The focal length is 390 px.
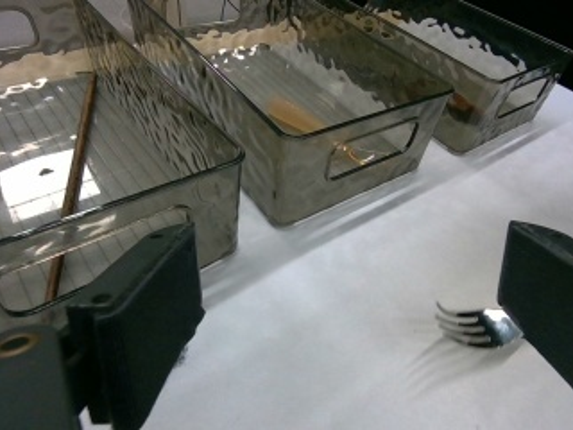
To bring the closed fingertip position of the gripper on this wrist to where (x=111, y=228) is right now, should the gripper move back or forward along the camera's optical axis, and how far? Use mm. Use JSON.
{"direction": "forward", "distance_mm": 61}

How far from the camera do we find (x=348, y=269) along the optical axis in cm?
24.7

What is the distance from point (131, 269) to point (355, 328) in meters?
0.17

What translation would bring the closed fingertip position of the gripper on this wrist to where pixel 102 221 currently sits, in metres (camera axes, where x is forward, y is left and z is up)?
(0.055, 0.095, 0.004)

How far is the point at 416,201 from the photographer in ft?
0.98

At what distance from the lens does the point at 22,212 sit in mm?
253

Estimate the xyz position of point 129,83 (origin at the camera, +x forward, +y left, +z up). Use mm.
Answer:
(297, 116, 98)

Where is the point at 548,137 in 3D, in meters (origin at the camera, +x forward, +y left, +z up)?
(0.394, -0.283, 0.084)

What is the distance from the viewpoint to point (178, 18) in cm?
39.9

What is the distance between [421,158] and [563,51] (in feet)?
0.64

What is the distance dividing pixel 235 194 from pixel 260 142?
1.74 inches

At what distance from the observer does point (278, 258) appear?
0.25 m

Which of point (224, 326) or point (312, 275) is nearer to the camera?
point (224, 326)

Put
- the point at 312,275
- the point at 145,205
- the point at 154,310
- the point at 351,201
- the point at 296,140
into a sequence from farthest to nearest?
the point at 351,201, the point at 312,275, the point at 296,140, the point at 145,205, the point at 154,310

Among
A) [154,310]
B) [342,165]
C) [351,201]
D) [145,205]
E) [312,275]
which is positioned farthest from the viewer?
[342,165]

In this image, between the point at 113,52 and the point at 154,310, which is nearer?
the point at 154,310

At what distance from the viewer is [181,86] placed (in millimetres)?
318

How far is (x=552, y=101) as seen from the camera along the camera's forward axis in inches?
18.10

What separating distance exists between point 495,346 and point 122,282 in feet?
0.72

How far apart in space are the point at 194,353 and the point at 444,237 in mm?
187

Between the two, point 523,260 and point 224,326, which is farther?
point 224,326

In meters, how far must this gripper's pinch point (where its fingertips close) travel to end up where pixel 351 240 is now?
0.16

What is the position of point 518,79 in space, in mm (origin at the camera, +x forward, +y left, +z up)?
(312, -197, 115)

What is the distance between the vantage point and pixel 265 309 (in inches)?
8.76

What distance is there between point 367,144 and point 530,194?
0.15 m

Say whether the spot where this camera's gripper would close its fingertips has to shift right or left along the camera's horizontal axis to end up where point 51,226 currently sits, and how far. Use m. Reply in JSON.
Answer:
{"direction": "left", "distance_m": 0.108}

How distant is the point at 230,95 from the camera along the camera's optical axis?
9.82 inches
